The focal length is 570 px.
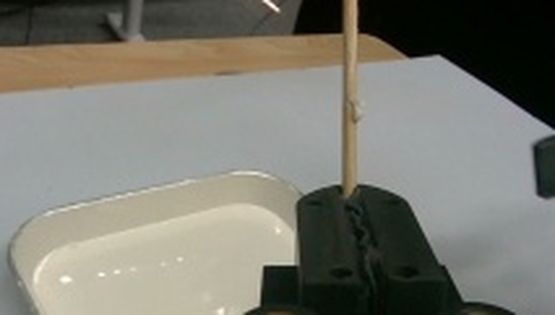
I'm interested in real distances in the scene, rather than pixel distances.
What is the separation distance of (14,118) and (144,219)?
4.41 inches

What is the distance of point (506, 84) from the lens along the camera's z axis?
961 millimetres

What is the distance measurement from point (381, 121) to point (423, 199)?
0.10 m

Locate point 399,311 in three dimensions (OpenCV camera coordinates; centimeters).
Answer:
(1.6, 2.1, 7.3)

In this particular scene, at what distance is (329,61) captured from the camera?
1.856ft

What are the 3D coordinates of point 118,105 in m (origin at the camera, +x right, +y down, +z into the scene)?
(-0.102, -0.033, 0.372)

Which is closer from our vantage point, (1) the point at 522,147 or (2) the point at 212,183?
(2) the point at 212,183

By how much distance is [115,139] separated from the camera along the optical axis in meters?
0.34

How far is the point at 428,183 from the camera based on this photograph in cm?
39.1

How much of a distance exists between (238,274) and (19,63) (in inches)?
10.08

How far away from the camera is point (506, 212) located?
387mm

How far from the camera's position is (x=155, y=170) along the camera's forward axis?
1.067ft

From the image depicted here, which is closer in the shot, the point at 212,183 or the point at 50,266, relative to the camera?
the point at 50,266

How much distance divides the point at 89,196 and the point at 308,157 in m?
0.15

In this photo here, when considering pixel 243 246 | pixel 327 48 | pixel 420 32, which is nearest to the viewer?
pixel 243 246

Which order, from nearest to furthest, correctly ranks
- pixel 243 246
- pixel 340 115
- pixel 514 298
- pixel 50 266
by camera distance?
pixel 50 266 → pixel 243 246 → pixel 514 298 → pixel 340 115

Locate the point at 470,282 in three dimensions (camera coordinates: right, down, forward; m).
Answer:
(0.110, 0.071, 0.312)

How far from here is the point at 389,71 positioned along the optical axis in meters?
0.54

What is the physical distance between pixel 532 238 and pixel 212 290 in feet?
0.75

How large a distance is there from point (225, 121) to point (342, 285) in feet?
1.05

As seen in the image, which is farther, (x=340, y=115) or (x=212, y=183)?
(x=340, y=115)

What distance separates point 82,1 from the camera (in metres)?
2.01

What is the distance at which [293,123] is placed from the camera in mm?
410
